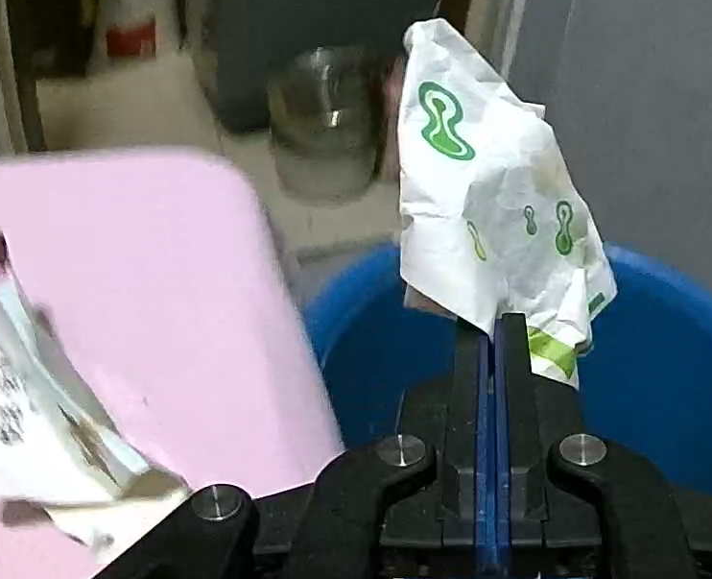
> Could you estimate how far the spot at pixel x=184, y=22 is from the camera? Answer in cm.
147.7
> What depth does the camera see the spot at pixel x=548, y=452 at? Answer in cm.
8.2
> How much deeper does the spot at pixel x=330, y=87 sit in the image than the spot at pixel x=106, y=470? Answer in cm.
80.4
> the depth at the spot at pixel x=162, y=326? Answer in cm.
20.6
